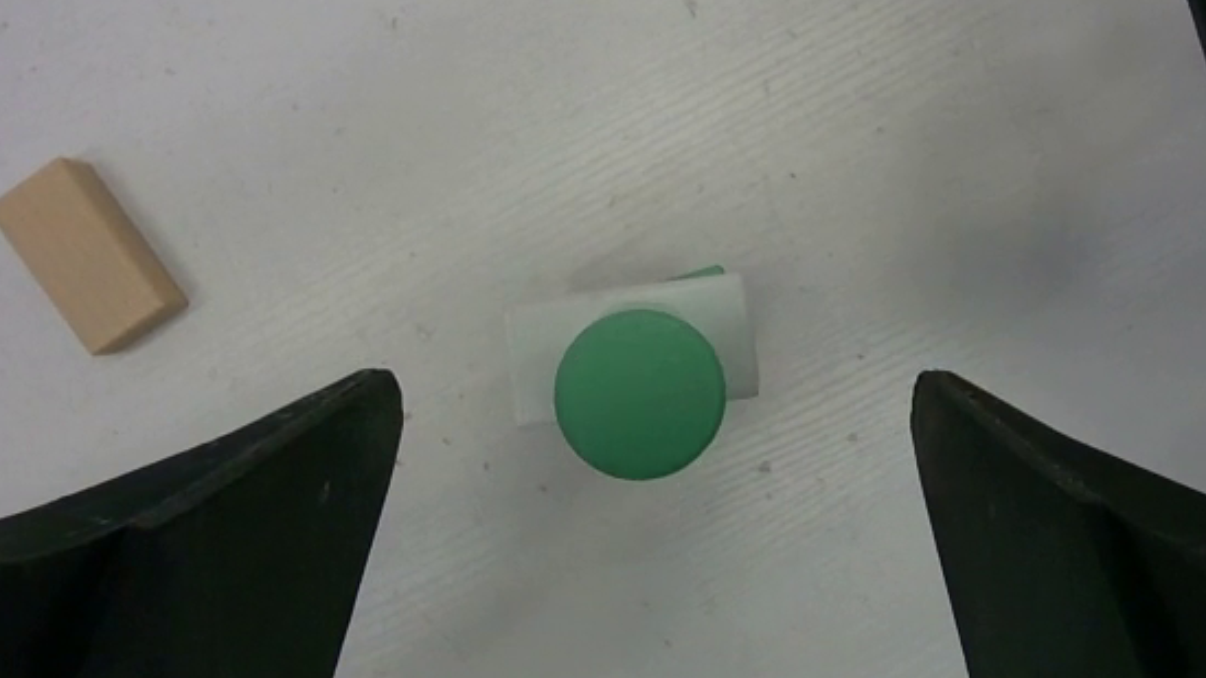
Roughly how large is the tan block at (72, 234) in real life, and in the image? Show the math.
True size: about 6.1 cm
Endpoints: (31, 177), (144, 333)
Apparent size = sqrt((144 - 31)^2 + (333 - 177)^2) = 193 px
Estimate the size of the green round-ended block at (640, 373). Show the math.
True size: about 3.4 cm
Endpoints: (640, 310), (640, 479)
Apparent size = 479 - 310 = 169 px
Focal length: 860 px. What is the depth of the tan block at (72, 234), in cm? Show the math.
Depth = focal length * true size / apparent size = 860 * 6.1 / 193 = 27.2 cm
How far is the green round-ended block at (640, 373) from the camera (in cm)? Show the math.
Depth = focal length * true size / apparent size = 860 * 3.4 / 169 = 17.3 cm
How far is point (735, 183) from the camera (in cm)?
29.6
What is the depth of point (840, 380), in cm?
29.7
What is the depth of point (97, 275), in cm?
27.2
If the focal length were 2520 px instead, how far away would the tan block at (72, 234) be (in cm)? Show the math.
Depth = focal length * true size / apparent size = 2520 * 6.1 / 193 = 79.6 cm
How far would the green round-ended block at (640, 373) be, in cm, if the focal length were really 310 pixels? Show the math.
Depth = focal length * true size / apparent size = 310 * 3.4 / 169 = 6.2 cm
